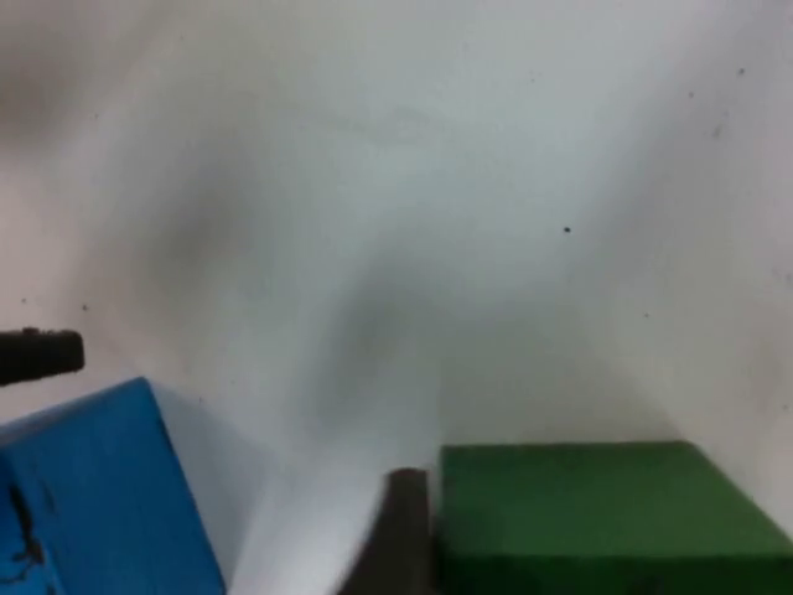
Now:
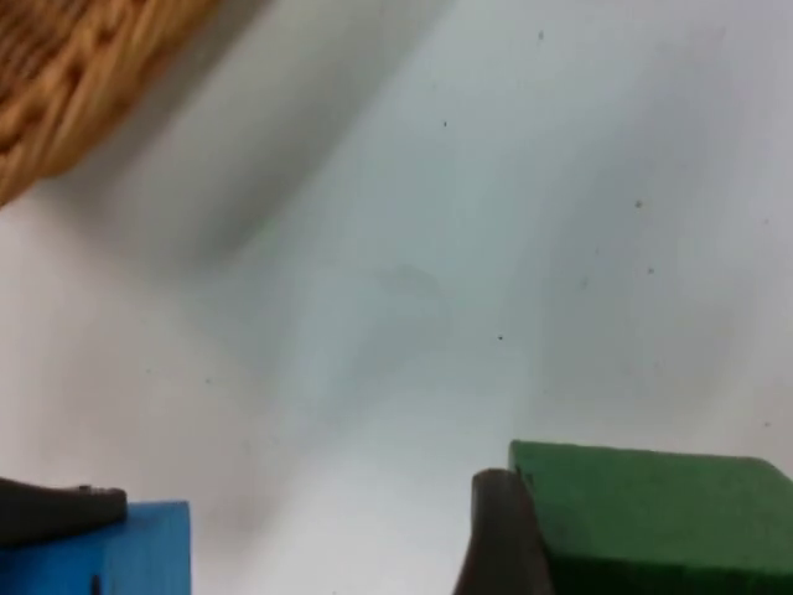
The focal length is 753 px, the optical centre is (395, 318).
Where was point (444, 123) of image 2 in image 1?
out of view
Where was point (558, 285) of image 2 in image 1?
[667, 142]
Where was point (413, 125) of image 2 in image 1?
out of view
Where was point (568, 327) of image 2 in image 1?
[681, 215]
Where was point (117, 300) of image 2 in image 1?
out of view
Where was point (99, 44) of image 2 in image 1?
out of view
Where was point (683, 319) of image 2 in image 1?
out of view
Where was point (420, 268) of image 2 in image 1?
[429, 118]
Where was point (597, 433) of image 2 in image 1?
[723, 388]
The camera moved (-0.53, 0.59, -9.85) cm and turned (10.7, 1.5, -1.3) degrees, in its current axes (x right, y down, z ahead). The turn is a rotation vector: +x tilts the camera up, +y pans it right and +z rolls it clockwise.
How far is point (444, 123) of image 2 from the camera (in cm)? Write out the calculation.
Same point in image 1: out of view, so can't triangulate
Estimated depth: about 25.2 cm
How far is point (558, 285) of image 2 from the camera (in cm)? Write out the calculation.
Same point in image 1: (667, 142)
Lens distortion: small
Corrected for the turn = (667, 142) rotated by (-10.7, -1.5, 1.3) degrees = (641, 292)
Parallax in x = 641 - 558 = 83 px
Pixels from centre = 641 - 395 = 246 px
Depth = (focal length * move right - pixels from centre * move ahead) / parallax = (753 * (-0.53) - 246 * (-9.85)) / 83 = (-399.09 - (-2423.1)) / 83 = 2024.01 / 83 = 24.4 cm
